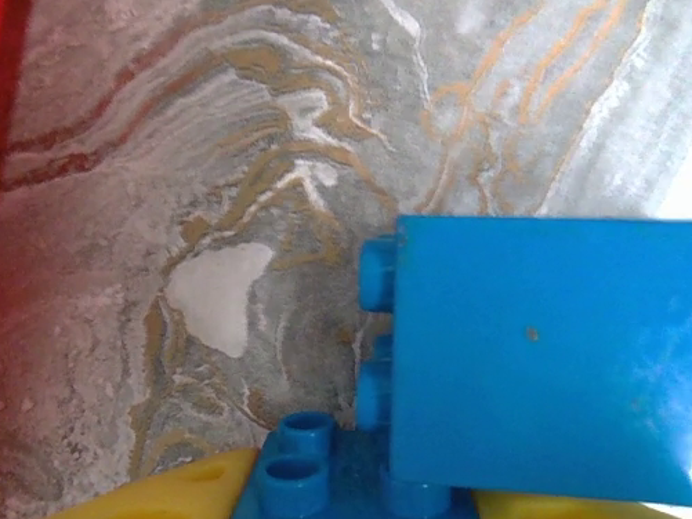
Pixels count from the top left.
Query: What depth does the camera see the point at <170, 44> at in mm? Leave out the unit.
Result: 96
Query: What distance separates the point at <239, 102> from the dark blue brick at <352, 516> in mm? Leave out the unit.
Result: 69
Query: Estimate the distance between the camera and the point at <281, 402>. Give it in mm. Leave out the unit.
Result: 98
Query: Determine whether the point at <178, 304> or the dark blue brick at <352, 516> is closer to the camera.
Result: dark blue brick at <352, 516>
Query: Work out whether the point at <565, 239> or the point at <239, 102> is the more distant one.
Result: point at <239, 102>
